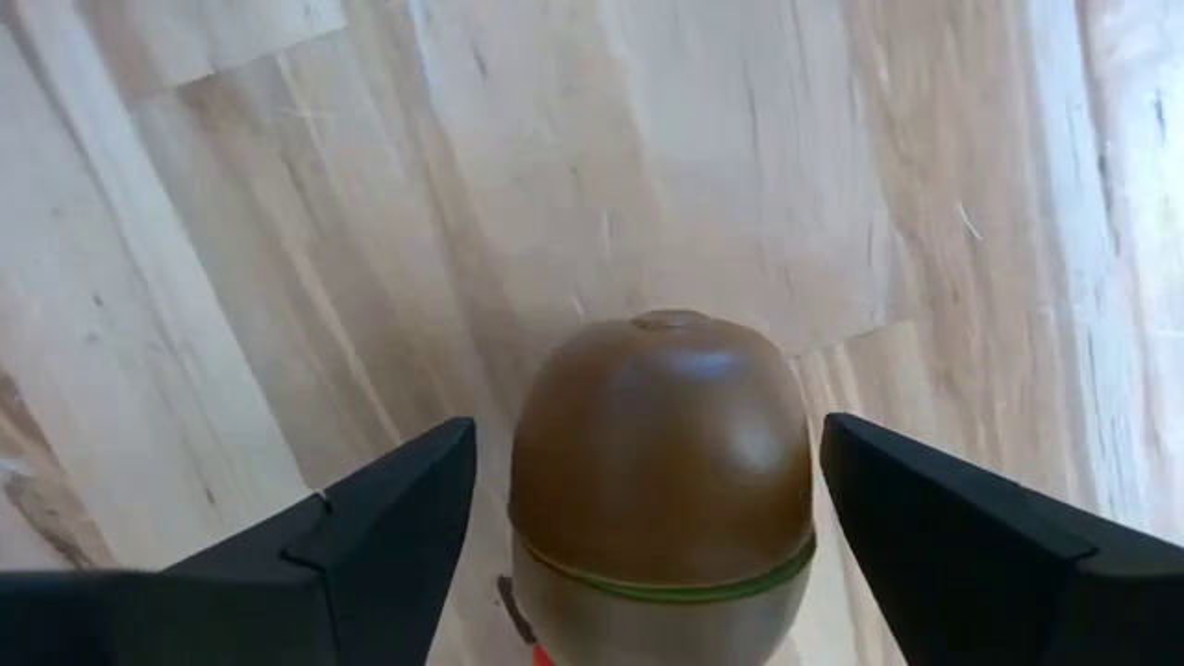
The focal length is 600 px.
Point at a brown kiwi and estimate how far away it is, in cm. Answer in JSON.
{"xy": [661, 485], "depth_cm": 8.6}
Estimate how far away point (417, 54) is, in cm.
11.1
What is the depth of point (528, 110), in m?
0.114
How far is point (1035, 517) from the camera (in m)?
0.067
